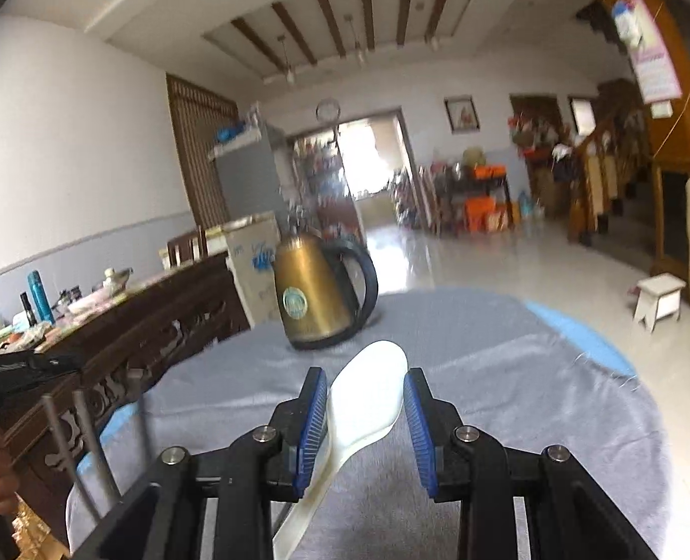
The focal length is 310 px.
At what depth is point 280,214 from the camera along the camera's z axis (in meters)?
2.981

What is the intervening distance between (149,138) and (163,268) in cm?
108.3

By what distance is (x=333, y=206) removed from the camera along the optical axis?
15.261ft

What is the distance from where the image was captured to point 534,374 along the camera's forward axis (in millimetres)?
324

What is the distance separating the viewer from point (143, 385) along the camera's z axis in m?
0.562

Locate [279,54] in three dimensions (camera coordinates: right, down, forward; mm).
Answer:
(-810, -2694, 2886)

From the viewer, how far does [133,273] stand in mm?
1658

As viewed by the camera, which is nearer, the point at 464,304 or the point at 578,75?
the point at 464,304

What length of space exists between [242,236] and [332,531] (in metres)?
1.977

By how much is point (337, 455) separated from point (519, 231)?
13.329ft

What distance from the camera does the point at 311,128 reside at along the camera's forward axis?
4.331 metres

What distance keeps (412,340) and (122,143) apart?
2.318 meters

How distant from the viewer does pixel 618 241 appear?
1813 mm

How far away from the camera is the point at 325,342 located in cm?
55.6

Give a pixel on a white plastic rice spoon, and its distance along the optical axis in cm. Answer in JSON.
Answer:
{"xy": [372, 393], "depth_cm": 11.4}

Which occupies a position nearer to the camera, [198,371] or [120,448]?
[120,448]

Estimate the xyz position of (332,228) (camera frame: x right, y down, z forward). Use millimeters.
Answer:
(-185, -757, 4461)

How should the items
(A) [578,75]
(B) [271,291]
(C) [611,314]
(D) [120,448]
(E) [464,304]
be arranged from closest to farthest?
(D) [120,448]
(E) [464,304]
(C) [611,314]
(B) [271,291]
(A) [578,75]
